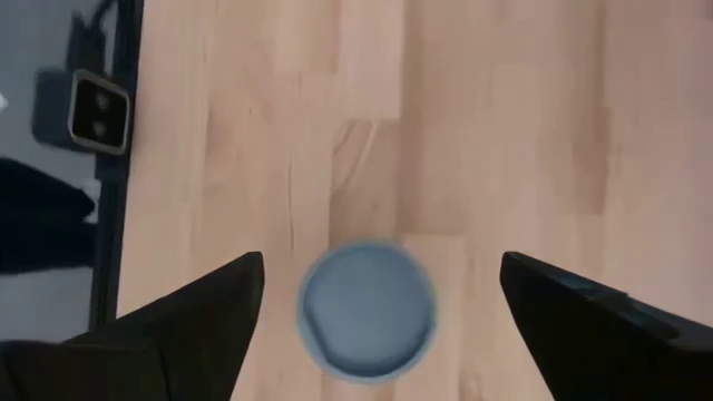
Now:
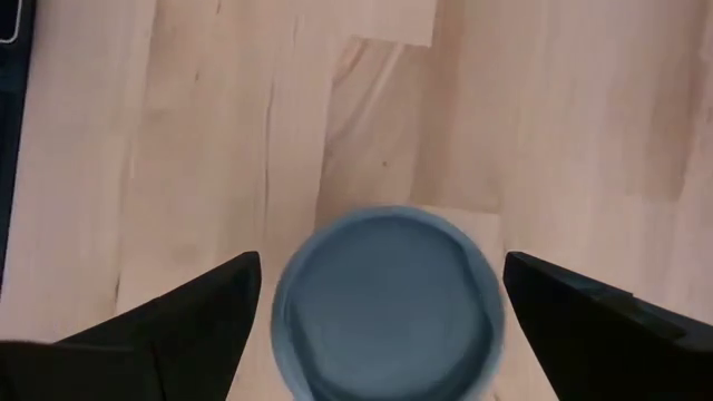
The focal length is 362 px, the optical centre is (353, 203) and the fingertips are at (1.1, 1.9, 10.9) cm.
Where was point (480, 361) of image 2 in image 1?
[423, 335]
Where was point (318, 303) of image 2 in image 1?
[323, 301]
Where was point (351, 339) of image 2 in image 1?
[346, 324]
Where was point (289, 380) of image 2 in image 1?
[309, 350]
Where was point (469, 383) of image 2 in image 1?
[416, 349]
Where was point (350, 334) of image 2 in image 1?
[345, 321]
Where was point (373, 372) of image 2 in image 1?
[361, 345]
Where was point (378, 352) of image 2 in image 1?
[363, 332]
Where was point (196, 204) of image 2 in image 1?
[242, 246]
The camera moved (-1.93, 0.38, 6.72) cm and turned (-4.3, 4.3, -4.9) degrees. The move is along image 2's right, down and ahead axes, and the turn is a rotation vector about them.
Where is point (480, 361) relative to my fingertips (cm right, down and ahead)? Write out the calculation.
Match in image 1: (423, 335)
Lens distortion: small
Without the rotation = (423, 335) rotated by (4.3, -4.3, 4.9) degrees = (384, 308)
Shift in x = 384 − 480 = -96 px
Pixels from centre = 384 − 353 = 31 px
Depth = (focal length × move right − pixels from centre × move ahead) / shift = (362 × (-1.93) − 31 × 6.72) / (-96) = (-698.66 − 208.32) / (-96) = -906.98 / (-96) = 9.4 cm
Right of the camera = (x − centre x) × depth / focal length = (480 − 353) × 9.4 / 362 = 3.3 cm
Down from the camera = (y − centre y) × depth / focal length = (361 − 203) × 9.4 / 362 = 4.1 cm
From the fingertips = (right, down, depth) − fingertips = (3.3, 4.1, 9.4) − (1.1, 1.9, 10.9) = (2.2, 2.2, -1.5) cm
Between the fingers? maybe
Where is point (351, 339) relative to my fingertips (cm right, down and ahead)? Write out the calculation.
Match in image 1: (346, 324)
Lens distortion: small
Without the rotation = (346, 324) rotated by (4.3, -4.3, 4.9) degrees = (310, 293)
Shift in y = 293 − 339 = -46 px
Pixels from centre = 293 − 203 = 90 px
Depth = (focal length × move down − pixels from centre × move ahead) / shift = (362 × 0.38 − 90 × 6.72) / (-46) = (137.56 − 604.8) / (-46) = -467.24 / (-46) = 10.2 cm
Right of the camera = (x − centre x) × depth / focal length = (351 − 353) × 10.2 / 362 = -0.1 cm
Down from the camera = (y − centre y) × depth / focal length = (339 − 203) × 10.2 / 362 = 3.8 cm
From the fingertips = (right, down, depth) − fingertips = (-0.1, 3.8, 10.2) − (1.1, 1.9, 10.9) = (-1.2, 1.9, -0.7) cm
Between the fingers? maybe
